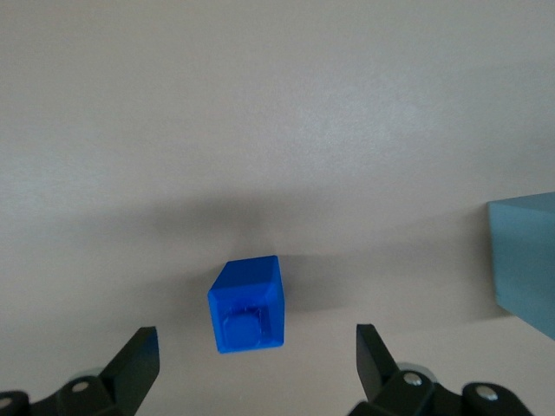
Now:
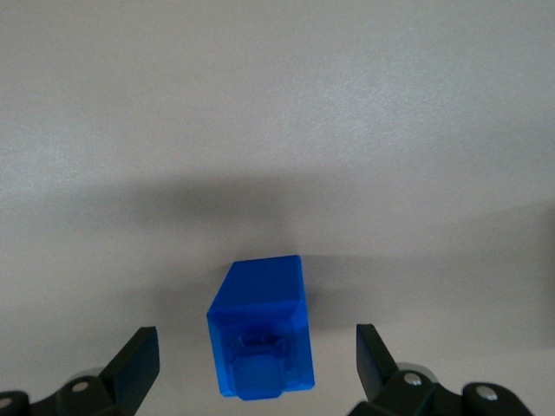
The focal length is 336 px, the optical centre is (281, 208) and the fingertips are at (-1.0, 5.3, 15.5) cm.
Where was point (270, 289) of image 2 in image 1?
[252, 277]
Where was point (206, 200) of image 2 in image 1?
[205, 216]
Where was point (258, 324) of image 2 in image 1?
[243, 299]
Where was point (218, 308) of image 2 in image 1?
[215, 289]
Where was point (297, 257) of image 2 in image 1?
[274, 257]
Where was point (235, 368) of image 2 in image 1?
[226, 327]
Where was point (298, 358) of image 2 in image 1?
[270, 322]
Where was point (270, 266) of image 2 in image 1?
[254, 263]
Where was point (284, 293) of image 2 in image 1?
[262, 278]
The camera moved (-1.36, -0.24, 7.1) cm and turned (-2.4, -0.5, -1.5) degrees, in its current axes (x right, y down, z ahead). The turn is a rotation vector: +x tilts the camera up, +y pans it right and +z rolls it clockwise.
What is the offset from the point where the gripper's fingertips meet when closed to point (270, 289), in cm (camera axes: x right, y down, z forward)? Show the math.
In image 1: (252, 277)
Lens distortion: small
With the camera's turn undone = (252, 277) rotated by (2.4, 0.5, 1.5) degrees = (254, 262)
Shift in y = 262 - 289 = -27 px
Pixels from centre = 262 - 208 = 54 px
Depth = (focal length * move down - pixels from centre * move ahead) / shift = (336 * (-0.24) - 54 * 7.1) / (-27) = (-80.64 - 383.4) / (-27) = -464.04 / (-27) = 17.2 cm
Right of the camera = (x - centre x) * depth / focal length = (270 - 281) * 17.2 / 336 = -0.6 cm
Down from the camera = (y - centre y) * depth / focal length = (289 - 208) * 17.2 / 336 = 4.1 cm
From the fingertips = (right, down, depth) - fingertips = (-0.6, 4.1, 17.2) - (-1.0, 5.3, 15.5) = (0.4, -1.2, 1.7) cm
If I closed now, would that point be between the fingertips? no
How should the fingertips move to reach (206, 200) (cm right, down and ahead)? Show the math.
In image 1: (205, 216)
Lens distortion: small
With the camera's turn undone = (205, 216) rotated by (2.4, 0.5, 1.5) degrees = (208, 200)
Shift in x = 208 - 206 = 2 px, too small to triangulate
Depth ~ 21.1 cm
Right of the camera = (x - centre x) * depth / focal length = (206 - 281) * 21.1 / 336 = -4.7 cm
Down from the camera = (y - centre y) * depth / focal length = (200 - 208) * 21.1 / 336 = -0.5 cm
From the fingertips = (right, down, depth) - fingertips = (-4.7, -0.5, 21.1) - (-1.0, 5.3, 15.5) = (-3.7, -5.8, 5.6) cm
If I closed now, would that point be between the fingertips? no
